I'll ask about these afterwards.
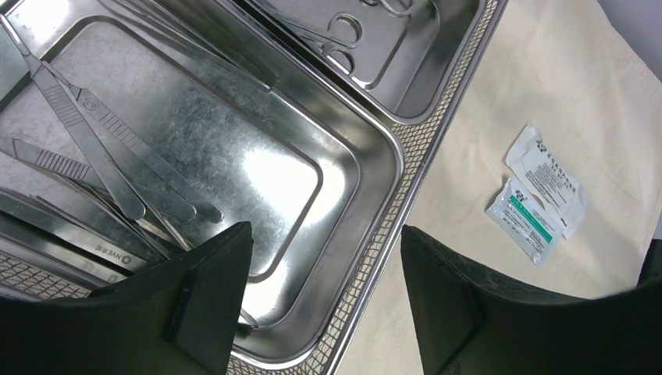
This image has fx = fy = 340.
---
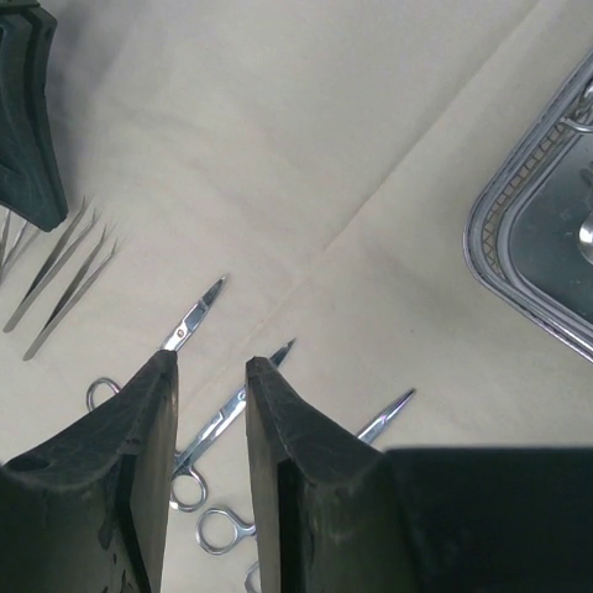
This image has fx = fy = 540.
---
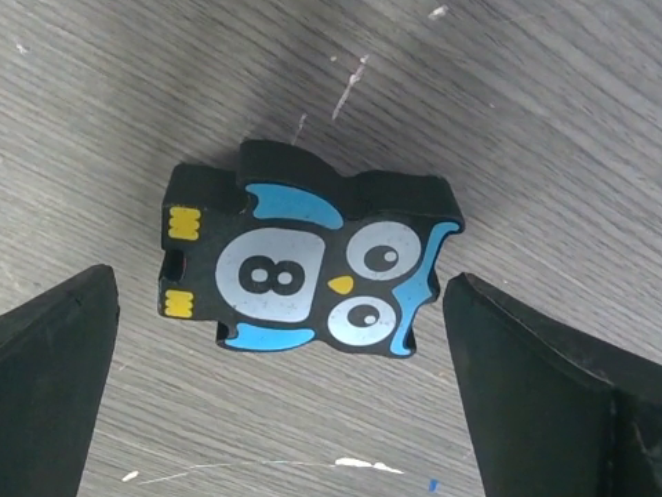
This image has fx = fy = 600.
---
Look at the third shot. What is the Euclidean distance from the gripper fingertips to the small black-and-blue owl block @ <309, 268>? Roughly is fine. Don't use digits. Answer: one centimetre
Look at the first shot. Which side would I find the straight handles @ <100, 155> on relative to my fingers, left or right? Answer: left
